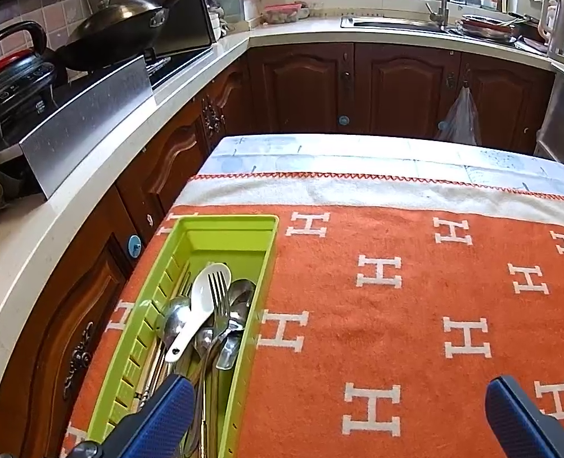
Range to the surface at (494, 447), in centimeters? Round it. 19
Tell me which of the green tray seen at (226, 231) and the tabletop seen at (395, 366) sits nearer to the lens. tabletop
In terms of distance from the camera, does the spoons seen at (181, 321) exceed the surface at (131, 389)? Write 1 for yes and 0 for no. 1
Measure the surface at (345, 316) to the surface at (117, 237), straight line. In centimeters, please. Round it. 37
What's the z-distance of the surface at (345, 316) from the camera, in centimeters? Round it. 31
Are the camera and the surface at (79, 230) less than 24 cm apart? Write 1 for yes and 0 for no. 0
